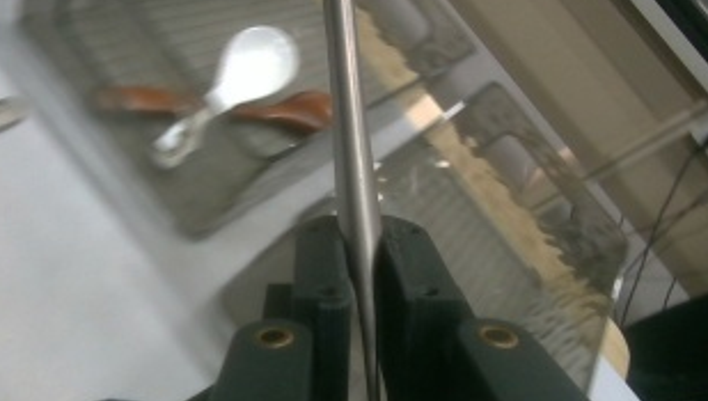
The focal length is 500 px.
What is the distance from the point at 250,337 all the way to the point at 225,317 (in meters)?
0.176

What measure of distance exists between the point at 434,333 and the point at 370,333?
0.016 metres

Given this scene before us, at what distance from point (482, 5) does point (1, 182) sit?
1526mm

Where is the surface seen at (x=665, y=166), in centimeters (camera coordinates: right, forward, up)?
(83.8, 141.6, 9.1)

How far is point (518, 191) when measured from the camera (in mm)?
408

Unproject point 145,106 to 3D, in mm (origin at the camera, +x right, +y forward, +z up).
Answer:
(-95, 220, 43)

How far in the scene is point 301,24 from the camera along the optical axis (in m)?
0.399

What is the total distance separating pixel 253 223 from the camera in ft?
0.890

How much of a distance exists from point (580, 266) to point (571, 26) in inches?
48.22

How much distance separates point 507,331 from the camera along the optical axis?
0.072 m

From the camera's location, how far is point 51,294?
0.628ft

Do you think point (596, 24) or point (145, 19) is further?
point (596, 24)

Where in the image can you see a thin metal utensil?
[349,154]

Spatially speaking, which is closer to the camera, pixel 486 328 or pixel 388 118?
pixel 486 328

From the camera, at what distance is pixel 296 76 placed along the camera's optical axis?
1.186 ft

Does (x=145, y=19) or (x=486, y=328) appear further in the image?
(x=145, y=19)

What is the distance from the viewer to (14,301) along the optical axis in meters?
0.182

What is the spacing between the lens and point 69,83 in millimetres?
240
